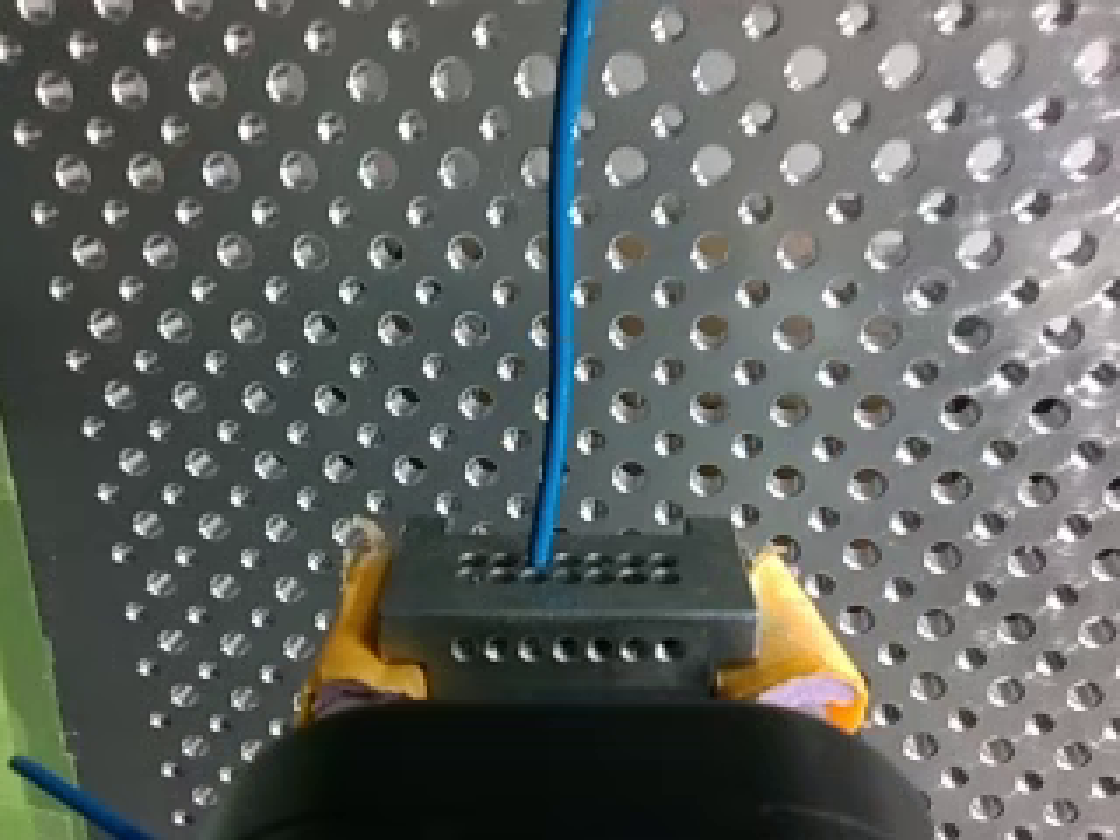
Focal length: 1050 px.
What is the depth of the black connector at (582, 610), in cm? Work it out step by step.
Real span ≈ 4.0 cm
Endpoints: (383, 610), (754, 610)
Span in pixels = 754 - 383 = 371 px
Depth = focal length * real span / span in pixels = 1050 * 4.0 / 371 = 11.3 cm
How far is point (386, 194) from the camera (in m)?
0.256
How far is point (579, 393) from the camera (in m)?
0.269
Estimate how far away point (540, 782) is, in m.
0.078
